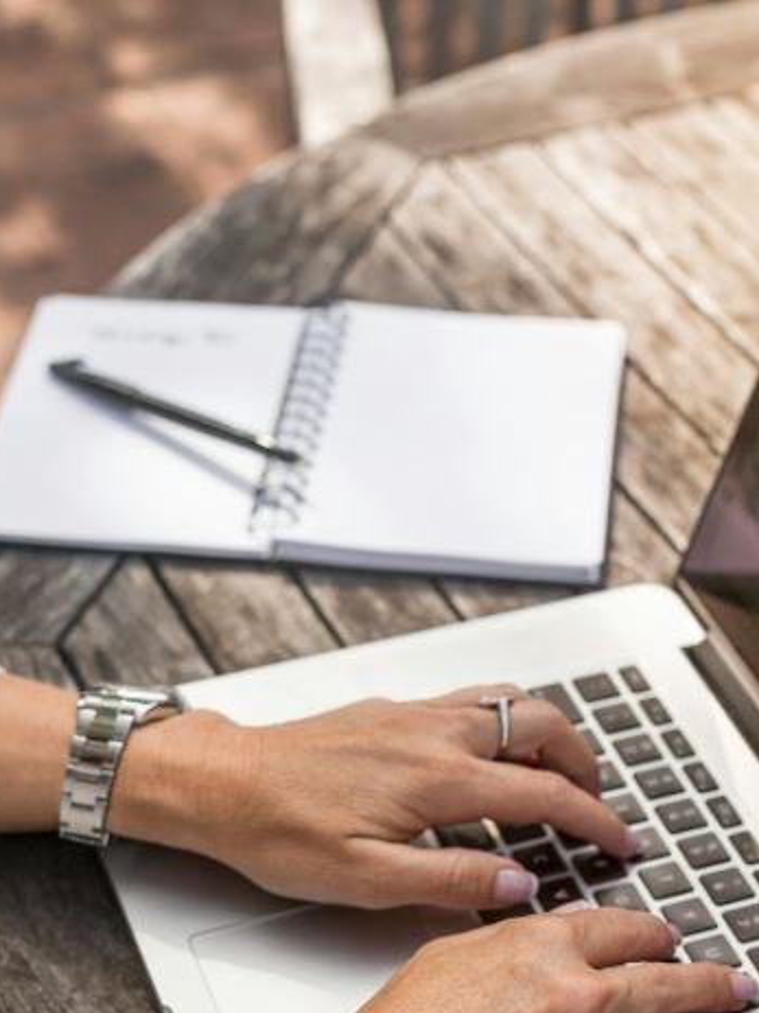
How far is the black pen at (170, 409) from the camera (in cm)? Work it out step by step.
Edge pixels: (50, 363), (293, 465)
Actual size across the line of sight ≈ 18.1 cm
Apparent size = √((293 − 50)² + (465 − 363)²) = 264 px
Focal length ≈ 1640 px
Depth = focal length × actual size ÷ apparent size = 1640 × 18.1 ÷ 264 = 112.4 cm
